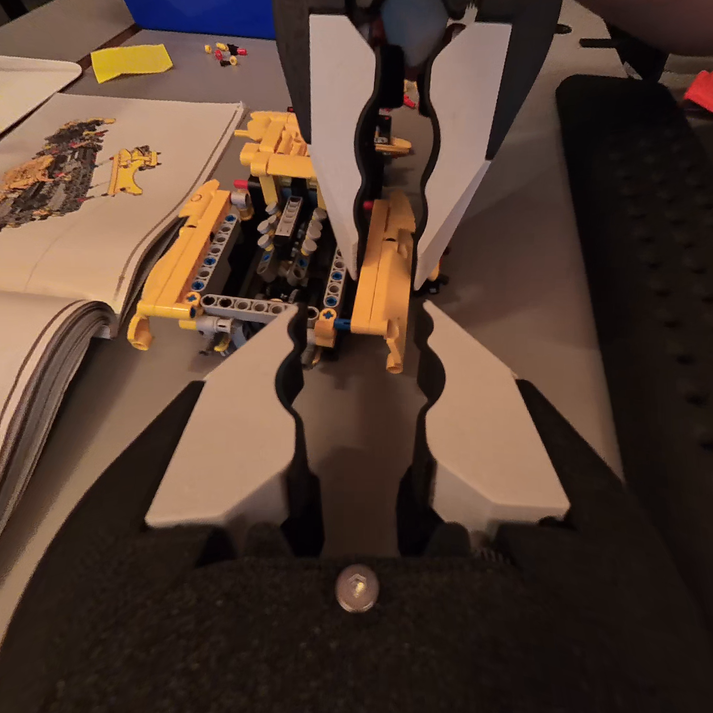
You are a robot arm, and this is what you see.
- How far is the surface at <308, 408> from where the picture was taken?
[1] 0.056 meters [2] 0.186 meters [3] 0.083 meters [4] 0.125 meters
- 2
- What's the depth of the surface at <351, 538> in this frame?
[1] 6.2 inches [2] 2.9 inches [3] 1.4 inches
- 1
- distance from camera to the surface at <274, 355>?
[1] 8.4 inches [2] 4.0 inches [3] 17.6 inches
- 2
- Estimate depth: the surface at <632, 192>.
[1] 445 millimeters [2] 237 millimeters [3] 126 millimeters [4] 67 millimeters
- 2
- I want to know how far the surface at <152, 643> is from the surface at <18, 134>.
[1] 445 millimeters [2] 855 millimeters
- 1
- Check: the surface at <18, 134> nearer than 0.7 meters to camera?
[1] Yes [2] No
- 1
